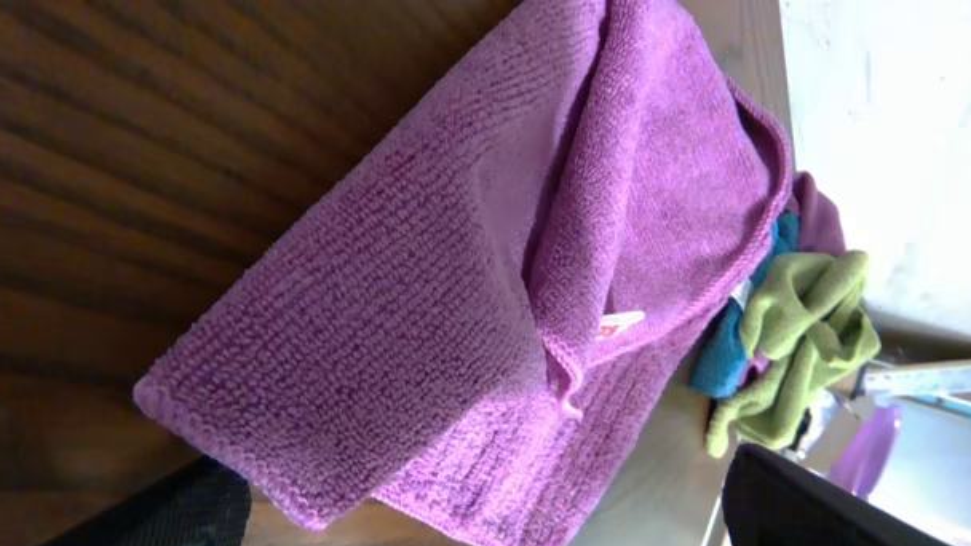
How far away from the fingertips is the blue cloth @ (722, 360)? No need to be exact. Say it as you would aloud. three hundred fifty-three millimetres
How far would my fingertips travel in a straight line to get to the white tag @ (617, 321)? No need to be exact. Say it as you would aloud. one hundred three millimetres
